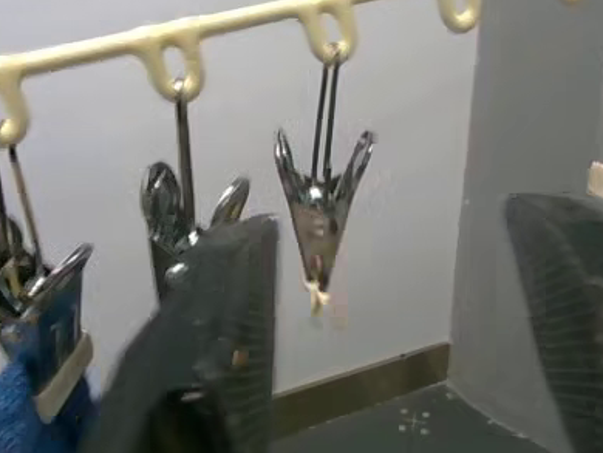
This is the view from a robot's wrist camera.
Using depth, how far is the surface at (11,70) from the surface at (187,314)?
A) 24.4 cm
B) 16.6 cm
C) 36.0 cm
D) 11.2 cm
D)
How far away from the viewer does the surface at (187,314) sit?
A) 7.7 cm
B) 4.9 cm
C) 1.9 cm
D) 3.1 cm
A)
Who is nearer to the camera, the surface at (229,334) or the surface at (226,23)?
A) the surface at (229,334)
B) the surface at (226,23)
A)
How far does the surface at (257,442) sit from the surface at (229,334)?
A) 5.5 cm
B) 3.0 cm
C) 1.6 cm
C)
Please report the distance between the lens and the surface at (17,130).
A) 109.7 cm
B) 59.3 cm
C) 17.3 cm
D) 32.1 cm
C)
how far between the surface at (347,39) and the surface at (17,130)
A) 102.0 cm
B) 9.6 cm
C) 21.2 cm
D) 46.4 cm
B)
How much farther than the surface at (257,442) is the surface at (347,39) from the camera?
A) 14.4 cm
B) 6.5 cm
C) 21.5 cm
D) 9.7 cm
D)
how far away is the surface at (11,70) from the camera in this shot
A) 10.8 cm
B) 15.8 cm
C) 7.4 cm
D) 23.0 cm
B)
